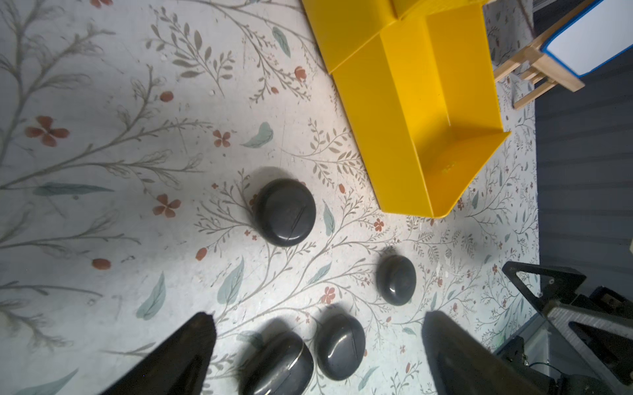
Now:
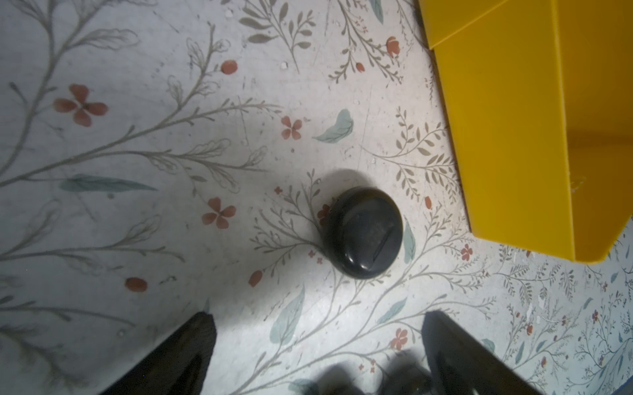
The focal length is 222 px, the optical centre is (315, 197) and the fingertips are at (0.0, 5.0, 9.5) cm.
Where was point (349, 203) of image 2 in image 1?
[270, 190]
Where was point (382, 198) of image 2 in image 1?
[296, 185]
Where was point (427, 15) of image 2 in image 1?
[323, 50]
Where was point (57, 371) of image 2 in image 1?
[38, 334]
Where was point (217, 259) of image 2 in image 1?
[168, 240]
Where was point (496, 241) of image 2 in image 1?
[399, 213]
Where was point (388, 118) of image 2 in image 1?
[302, 126]
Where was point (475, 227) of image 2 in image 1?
[381, 204]
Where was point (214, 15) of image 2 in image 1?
[151, 59]
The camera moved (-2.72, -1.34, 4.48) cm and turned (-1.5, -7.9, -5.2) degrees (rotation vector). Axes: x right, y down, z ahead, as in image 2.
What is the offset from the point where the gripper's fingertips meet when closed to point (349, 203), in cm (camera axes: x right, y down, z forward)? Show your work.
In image 1: (270, 190)
Lens distortion: small
Without the rotation = (270, 190) rotated by (1.5, 7.9, 5.2) degrees = (302, 182)
Shift in x = 302 - 349 = -47 px
Pixels from centre = 302 - 315 = -13 px
Depth = (focal length * move right - pixels from centre * move ahead) / shift = (222 * (-2.72) - (-13) * 4.48) / (-47) = (-603.84 - (-58.24)) / (-47) = -545.6 / (-47) = 11.6 cm
Right of the camera = (x - centre x) * depth / focal length = (349 - 315) * 11.6 / 222 = 1.8 cm
Down from the camera = (y - centre y) * depth / focal length = (203 - 197) * 11.6 / 222 = 0.3 cm
Offset = (right, down, depth) - fingertips = (1.8, 0.3, 11.6) - (0.0, 5.0, 9.5) = (1.8, -4.7, 2.1) cm
Would the fingertips close on that exact spot? no
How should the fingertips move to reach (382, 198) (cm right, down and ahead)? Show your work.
In image 1: (296, 185)
Lens distortion: small
Without the rotation = (296, 185) rotated by (1.5, 7.9, 5.2) degrees = (328, 179)
Shift in x = 328 - 382 = -54 px
Pixels from centre = 328 - 315 = 13 px
Depth = (focal length * move right - pixels from centre * move ahead) / shift = (222 * (-2.72) - 13 * 4.48) / (-54) = (-603.84 - 58.24) / (-54) = -662.08 / (-54) = 12.3 cm
Right of the camera = (x - centre x) * depth / focal length = (382 - 315) * 12.3 / 222 = 3.7 cm
Down from the camera = (y - centre y) * depth / focal length = (198 - 197) * 12.3 / 222 = 0.1 cm
Offset = (right, down, depth) - fingertips = (3.7, 0.1, 12.3) - (0.0, 5.0, 9.5) = (3.7, -4.9, 2.8) cm
Would the fingertips close on that exact spot? no
